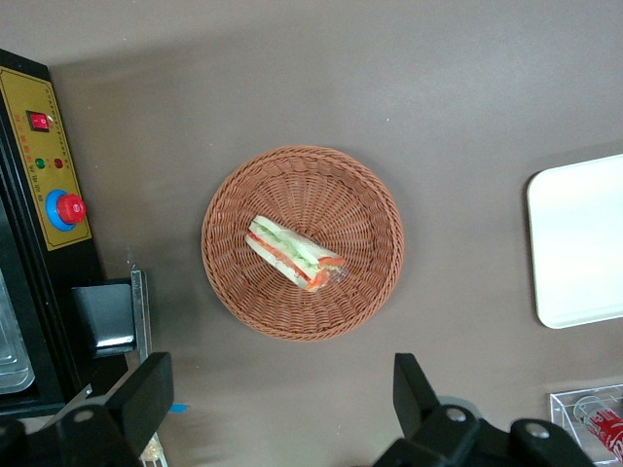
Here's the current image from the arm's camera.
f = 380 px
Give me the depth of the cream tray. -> About 0.590 m.
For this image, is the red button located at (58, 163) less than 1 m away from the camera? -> Yes.
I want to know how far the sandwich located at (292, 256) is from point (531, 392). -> About 0.503 m.
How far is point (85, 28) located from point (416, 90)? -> About 0.480 m.
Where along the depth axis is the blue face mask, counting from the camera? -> No blue face mask visible.
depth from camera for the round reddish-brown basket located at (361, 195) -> About 0.557 m.
